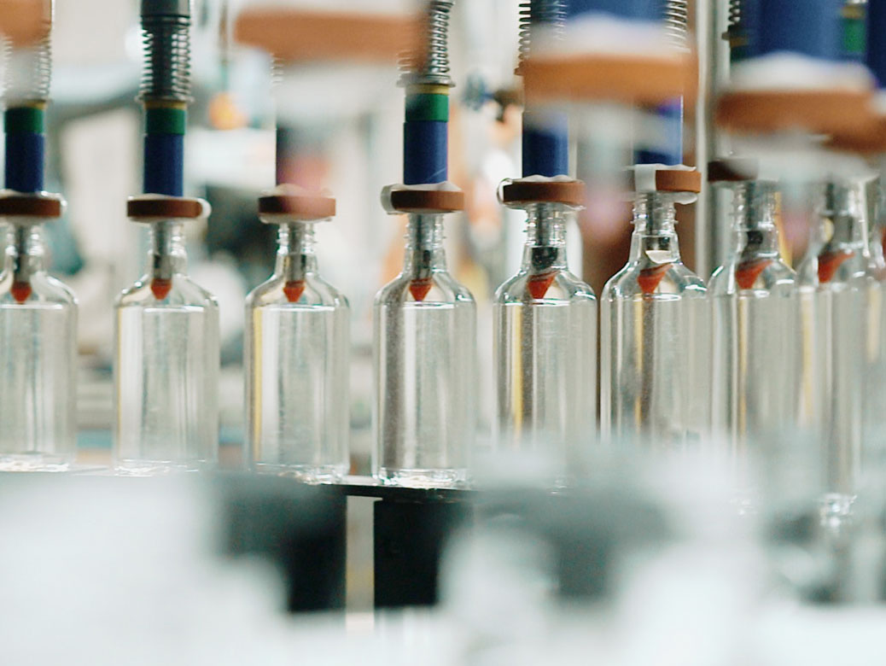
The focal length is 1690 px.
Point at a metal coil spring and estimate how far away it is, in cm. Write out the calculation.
Pixel: (166, 59)
Edges: (166, 17), (166, 99)
Size in pixels = 99 - 17 = 82 px
Actual size ≈ 5.5 cm
Depth = focal length × actual size / size in pixels = 1690 × 5.5 / 82 = 113.4 cm
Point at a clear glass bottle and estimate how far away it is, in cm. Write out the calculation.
Pixel: (842, 340)
Edges: (839, 518), (844, 185)
Size in pixels = √((844 - 839)² + (518 - 185)²) = 333 px
Actual size ≈ 20.5 cm
Depth = focal length × actual size / size in pixels = 1690 × 20.5 / 333 = 104.0 cm
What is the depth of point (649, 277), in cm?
110.5
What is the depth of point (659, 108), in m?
1.047
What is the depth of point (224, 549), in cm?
108.8
